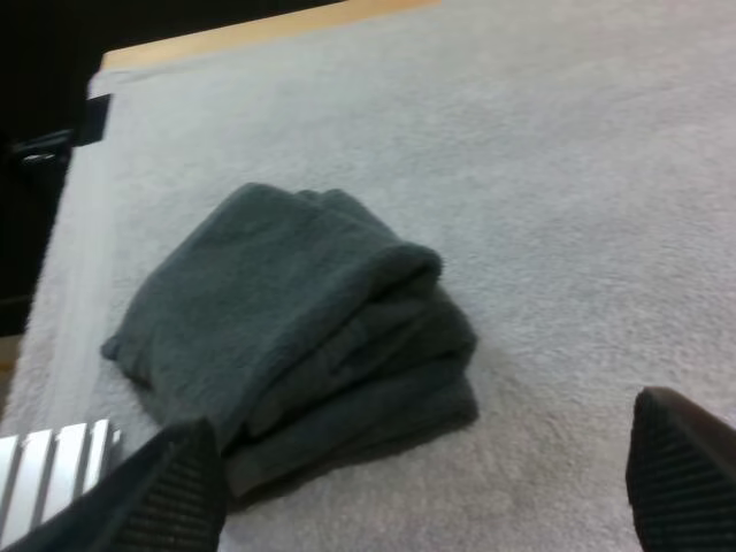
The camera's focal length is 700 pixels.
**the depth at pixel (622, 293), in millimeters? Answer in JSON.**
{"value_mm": 392}

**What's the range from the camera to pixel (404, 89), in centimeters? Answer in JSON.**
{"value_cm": 55.7}

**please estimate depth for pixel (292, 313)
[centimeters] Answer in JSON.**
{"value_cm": 31.9}

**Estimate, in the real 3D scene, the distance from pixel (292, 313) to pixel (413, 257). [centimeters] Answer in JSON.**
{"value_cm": 6.2}

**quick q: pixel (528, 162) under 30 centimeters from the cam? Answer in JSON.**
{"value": false}

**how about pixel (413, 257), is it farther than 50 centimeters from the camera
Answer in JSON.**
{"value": false}

